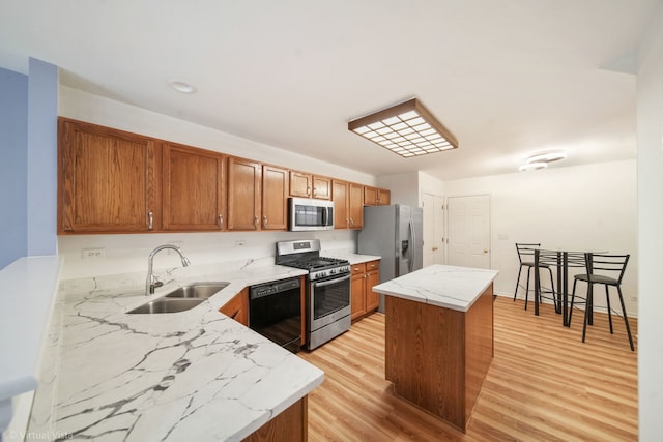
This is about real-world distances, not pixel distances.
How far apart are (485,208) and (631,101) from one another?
313 cm

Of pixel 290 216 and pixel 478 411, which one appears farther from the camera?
pixel 290 216

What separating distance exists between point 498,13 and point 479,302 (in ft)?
6.18

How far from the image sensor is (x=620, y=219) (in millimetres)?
3676

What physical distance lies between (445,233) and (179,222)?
507 centimetres

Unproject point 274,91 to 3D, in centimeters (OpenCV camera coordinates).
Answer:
(-43, -97, 182)

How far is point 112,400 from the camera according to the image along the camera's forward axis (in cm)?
70

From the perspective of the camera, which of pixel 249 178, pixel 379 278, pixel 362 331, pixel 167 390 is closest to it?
pixel 167 390

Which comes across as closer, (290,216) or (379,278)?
(290,216)

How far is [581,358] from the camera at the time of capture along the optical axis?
2.52 m

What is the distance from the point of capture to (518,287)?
4477mm

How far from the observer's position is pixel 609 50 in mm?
1368

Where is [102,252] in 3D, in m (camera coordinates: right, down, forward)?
(-1.83, 0.25, 1.93)

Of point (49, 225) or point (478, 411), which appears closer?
point (49, 225)

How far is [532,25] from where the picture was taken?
3.96 feet

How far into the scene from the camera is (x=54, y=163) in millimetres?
1561

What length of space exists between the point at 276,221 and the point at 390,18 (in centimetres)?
209

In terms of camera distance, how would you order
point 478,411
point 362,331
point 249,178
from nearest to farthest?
point 478,411 → point 249,178 → point 362,331

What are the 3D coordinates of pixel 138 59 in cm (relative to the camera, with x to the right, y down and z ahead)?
(-118, -99, 148)

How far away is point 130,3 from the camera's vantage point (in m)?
1.10

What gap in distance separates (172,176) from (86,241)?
792 mm

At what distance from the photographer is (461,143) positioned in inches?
116

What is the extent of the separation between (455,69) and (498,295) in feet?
15.2
